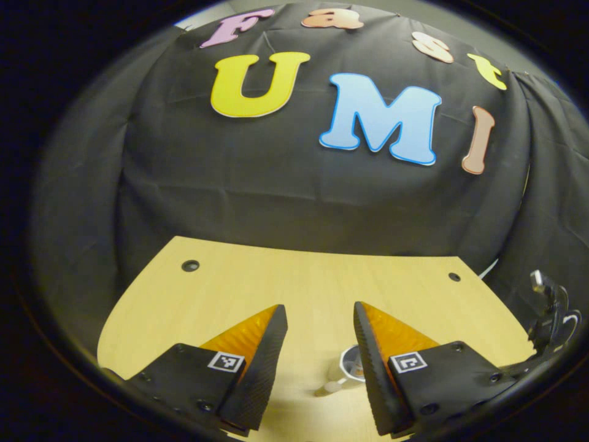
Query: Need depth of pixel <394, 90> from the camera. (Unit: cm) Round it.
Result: 46 centimeters
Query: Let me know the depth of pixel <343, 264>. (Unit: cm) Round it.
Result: 64 centimeters
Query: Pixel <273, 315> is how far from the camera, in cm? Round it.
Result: 12 centimeters
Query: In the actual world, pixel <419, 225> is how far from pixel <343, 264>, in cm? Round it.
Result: 36 centimeters
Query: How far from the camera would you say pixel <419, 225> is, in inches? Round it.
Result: 26 inches
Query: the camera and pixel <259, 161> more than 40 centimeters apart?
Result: yes
